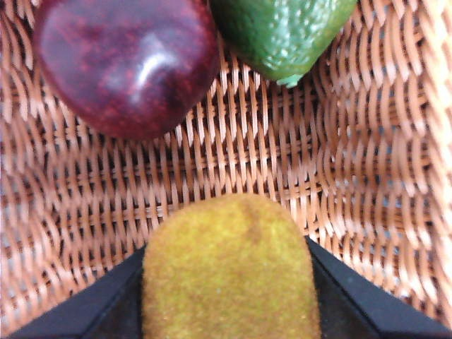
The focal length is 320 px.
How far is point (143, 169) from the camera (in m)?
0.16
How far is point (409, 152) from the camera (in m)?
0.11
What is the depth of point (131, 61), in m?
0.10
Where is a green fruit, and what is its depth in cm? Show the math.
Pixel: (228, 273)
Endpoints: (143, 266), (311, 266)
Size in the image = 311 - 143 = 168 px
Actual size ≈ 4.8 cm
Depth = focal length × actual size / size in the image = 320 × 4.8 / 168 = 9.1 cm
